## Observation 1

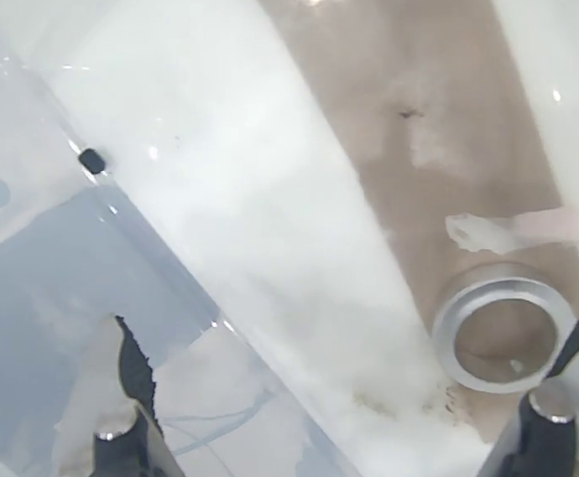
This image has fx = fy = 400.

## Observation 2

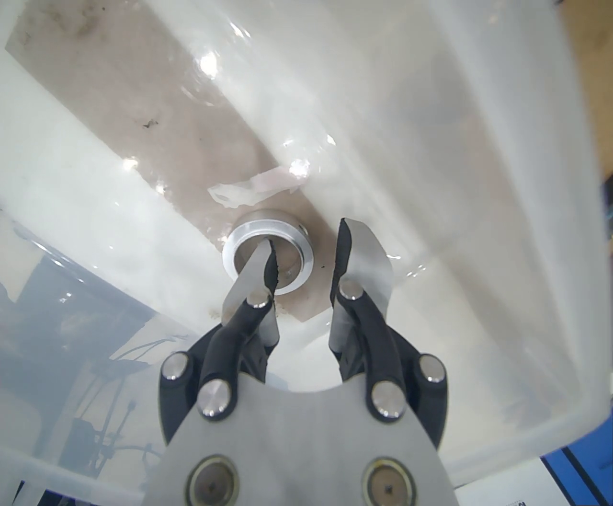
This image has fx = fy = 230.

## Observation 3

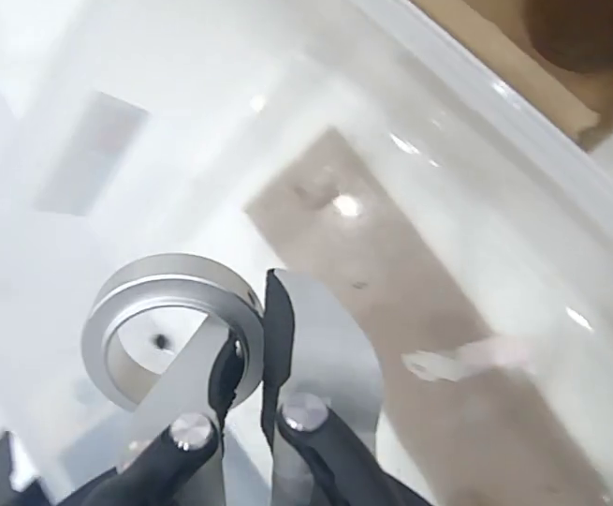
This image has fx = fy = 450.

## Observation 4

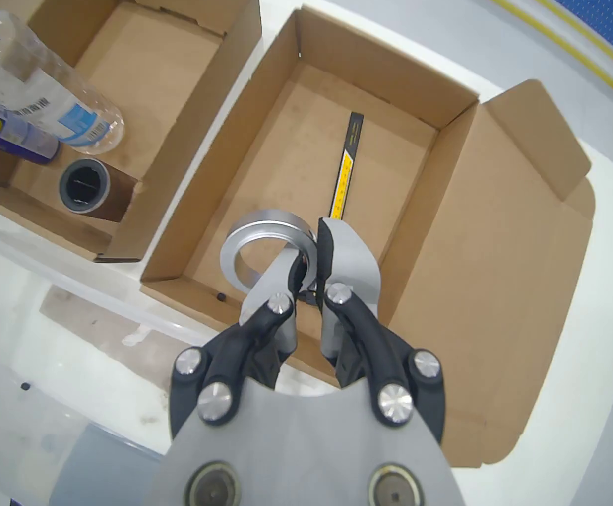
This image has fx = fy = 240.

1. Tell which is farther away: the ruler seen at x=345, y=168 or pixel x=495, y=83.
pixel x=495, y=83
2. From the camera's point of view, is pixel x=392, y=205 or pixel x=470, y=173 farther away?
pixel x=392, y=205
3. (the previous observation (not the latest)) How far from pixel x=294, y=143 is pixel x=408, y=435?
14.6 cm
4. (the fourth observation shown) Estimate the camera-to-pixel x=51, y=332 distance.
25.3 cm
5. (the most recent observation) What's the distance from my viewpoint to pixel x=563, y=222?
29.0 cm
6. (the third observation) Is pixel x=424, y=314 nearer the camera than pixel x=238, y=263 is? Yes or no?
yes
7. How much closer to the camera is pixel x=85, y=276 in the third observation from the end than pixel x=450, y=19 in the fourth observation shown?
107.1 cm
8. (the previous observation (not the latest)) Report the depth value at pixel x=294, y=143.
22.4 cm
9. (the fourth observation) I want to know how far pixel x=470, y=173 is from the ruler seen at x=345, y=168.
12.8 cm
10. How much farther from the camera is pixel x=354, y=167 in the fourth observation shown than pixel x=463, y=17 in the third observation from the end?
19.6 cm
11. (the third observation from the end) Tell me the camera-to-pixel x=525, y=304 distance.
17.5 cm
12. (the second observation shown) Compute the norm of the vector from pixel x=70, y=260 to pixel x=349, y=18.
19.5 cm
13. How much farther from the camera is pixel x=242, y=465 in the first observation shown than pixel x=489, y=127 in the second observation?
5.2 cm
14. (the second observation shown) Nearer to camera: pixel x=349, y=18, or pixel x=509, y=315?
pixel x=349, y=18
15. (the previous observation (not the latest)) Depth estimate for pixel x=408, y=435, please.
19.9 cm
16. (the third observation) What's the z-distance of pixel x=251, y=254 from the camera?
23.0 cm
